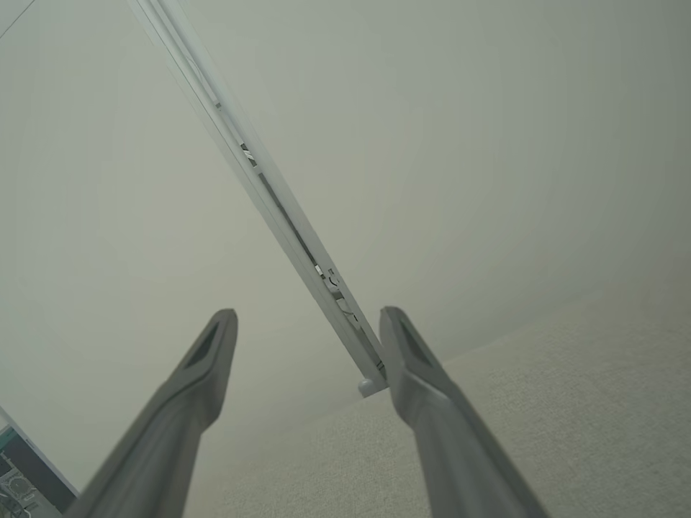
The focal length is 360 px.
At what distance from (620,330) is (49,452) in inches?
49.69

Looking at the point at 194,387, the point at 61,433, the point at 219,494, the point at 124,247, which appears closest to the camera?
the point at 194,387

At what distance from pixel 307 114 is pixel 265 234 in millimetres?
247

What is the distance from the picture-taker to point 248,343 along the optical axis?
774 mm

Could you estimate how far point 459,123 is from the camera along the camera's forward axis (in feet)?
2.107

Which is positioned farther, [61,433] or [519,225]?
[61,433]

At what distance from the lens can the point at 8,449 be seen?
110.1cm

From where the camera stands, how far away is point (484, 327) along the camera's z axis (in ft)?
2.462

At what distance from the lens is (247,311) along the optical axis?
75.4cm

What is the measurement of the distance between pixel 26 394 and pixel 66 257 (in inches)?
16.39

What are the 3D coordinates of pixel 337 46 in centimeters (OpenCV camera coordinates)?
(-1.4, -37.1, 61.7)

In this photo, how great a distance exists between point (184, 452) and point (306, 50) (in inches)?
27.11

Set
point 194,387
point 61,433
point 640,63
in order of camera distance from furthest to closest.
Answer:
point 61,433 → point 640,63 → point 194,387

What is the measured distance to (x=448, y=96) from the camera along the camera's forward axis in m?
0.631

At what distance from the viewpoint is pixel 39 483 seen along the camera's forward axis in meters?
1.142

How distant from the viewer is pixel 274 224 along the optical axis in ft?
2.314

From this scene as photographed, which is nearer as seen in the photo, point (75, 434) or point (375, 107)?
point (375, 107)

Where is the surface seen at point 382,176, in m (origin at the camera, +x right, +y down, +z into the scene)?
(0.068, -0.154, 0.679)

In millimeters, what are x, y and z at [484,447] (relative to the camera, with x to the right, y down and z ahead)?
(24, 33, 66)

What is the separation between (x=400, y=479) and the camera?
0.339 metres

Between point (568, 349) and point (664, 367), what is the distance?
8.4 cm

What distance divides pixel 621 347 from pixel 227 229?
2.067ft

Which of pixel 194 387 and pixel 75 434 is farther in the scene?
pixel 75 434
